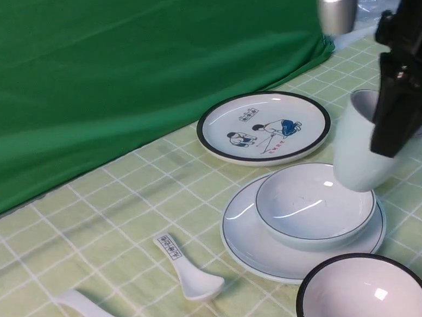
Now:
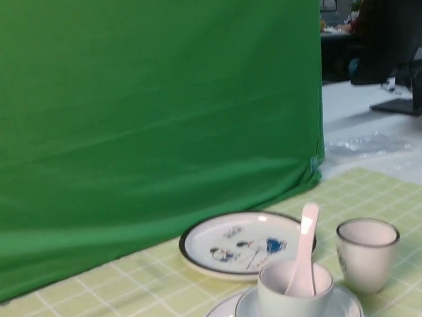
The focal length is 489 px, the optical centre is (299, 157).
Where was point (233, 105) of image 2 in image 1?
out of view
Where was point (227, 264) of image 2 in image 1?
[244, 149]
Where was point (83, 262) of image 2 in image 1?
[108, 153]
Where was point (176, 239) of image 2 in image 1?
[194, 124]
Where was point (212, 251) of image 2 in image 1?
[229, 136]
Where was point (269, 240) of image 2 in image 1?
[284, 122]
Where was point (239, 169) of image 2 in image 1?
[249, 48]
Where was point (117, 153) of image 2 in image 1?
[123, 43]
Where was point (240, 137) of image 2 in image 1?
[247, 14]
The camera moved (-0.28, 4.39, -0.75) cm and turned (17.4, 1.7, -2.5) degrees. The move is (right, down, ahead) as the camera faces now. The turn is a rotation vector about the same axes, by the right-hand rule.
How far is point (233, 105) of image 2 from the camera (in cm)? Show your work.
Same point in image 1: out of view, so can't triangulate
Depth by eye: about 76.5 cm
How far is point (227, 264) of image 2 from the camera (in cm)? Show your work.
Same point in image 1: (244, 149)
Lens distortion: small
With the camera's turn undone = (244, 149) rotated by (-17.4, -1.7, 2.5) degrees = (224, 299)
Shift in y = 299 - 264 = 35 px
Pixels from centre = 299 - 157 = 142 px
Depth = (focal length * move down - pixels from centre * move ahead) / shift = (489 * 4.39 - 142 * (-0.75)) / 35 = (2146.71 - (-106.5)) / 35 = 2253.21 / 35 = 64.4 cm
